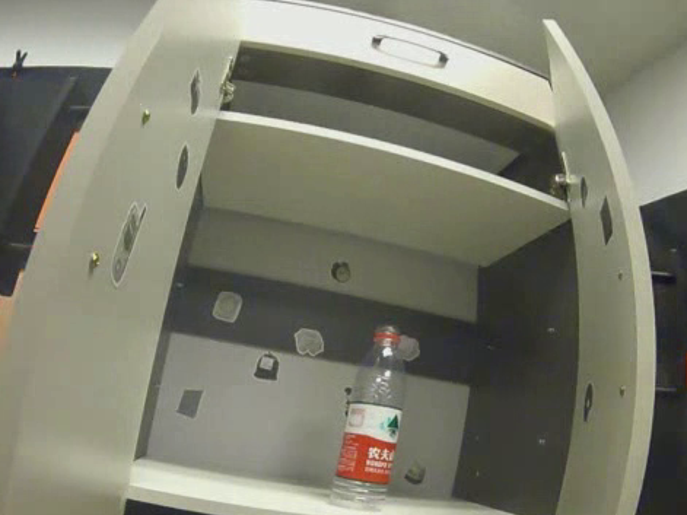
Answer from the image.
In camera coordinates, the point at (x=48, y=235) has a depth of 0.153 metres.
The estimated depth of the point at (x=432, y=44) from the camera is 0.704 metres.
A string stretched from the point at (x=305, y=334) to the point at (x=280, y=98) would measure 0.435 metres.
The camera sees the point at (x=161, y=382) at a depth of 0.612 metres.
